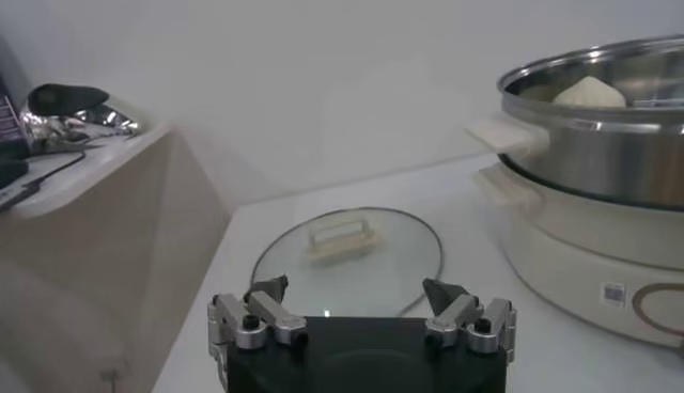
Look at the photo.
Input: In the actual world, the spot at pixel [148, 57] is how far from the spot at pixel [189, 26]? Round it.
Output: 10 cm
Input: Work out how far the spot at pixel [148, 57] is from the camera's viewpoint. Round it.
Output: 63 cm
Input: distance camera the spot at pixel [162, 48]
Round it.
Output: 62 cm
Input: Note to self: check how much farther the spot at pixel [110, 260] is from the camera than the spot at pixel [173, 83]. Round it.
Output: 16 cm
